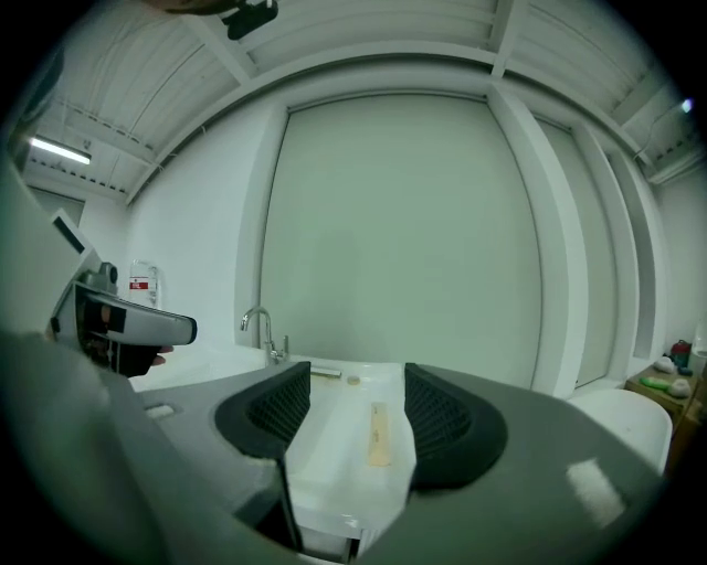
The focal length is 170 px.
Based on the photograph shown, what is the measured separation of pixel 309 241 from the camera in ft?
2.681

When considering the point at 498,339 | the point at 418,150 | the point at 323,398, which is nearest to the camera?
the point at 323,398

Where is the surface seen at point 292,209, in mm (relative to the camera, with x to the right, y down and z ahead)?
(-343, -407, 852)

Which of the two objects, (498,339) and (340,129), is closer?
(498,339)

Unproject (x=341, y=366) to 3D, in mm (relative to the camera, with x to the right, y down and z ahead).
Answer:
(-46, 322, 592)

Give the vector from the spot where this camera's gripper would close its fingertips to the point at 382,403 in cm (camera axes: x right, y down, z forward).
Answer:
(8.9, 29.5, 30.6)

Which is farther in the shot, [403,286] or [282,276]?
[282,276]

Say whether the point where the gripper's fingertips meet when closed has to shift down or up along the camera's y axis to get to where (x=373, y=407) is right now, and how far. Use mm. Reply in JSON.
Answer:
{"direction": "down", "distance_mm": 298}

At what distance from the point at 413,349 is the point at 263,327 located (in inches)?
30.88

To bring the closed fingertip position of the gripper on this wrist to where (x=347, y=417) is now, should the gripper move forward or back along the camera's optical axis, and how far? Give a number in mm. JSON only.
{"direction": "forward", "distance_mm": 259}

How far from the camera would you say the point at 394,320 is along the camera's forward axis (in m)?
0.719

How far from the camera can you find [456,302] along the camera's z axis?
2.205 ft

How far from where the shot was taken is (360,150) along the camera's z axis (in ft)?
2.624

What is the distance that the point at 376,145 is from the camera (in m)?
0.786

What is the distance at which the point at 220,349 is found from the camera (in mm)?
662

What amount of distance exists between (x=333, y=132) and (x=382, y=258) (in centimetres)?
88.9

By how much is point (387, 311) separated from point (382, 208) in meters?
0.491

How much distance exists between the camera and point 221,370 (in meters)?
0.555

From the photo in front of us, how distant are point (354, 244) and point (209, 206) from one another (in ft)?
3.118

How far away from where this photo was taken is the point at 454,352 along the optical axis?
660 millimetres

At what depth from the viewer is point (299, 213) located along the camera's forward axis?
2.756 ft

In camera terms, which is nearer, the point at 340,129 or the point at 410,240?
the point at 410,240

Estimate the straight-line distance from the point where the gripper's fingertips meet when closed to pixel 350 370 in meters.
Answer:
0.553

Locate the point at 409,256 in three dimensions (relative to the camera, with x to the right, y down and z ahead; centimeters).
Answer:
(24.8, -11.5, 72.3)

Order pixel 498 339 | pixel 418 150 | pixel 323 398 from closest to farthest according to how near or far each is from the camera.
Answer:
pixel 323 398
pixel 498 339
pixel 418 150

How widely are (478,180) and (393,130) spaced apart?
1.853 ft

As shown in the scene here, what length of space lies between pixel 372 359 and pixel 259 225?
3.073 feet
